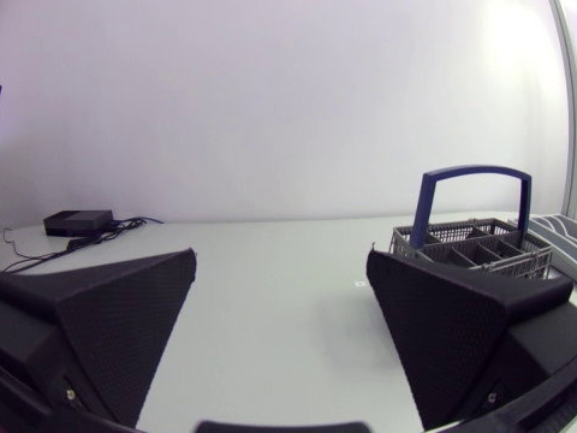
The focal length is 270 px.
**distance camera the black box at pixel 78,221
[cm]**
63.1 centimeters

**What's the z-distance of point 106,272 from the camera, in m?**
0.059 meters

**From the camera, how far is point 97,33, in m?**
0.595 meters

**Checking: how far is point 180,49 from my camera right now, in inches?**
25.6 inches

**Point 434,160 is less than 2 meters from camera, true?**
yes

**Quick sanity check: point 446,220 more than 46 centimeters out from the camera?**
yes

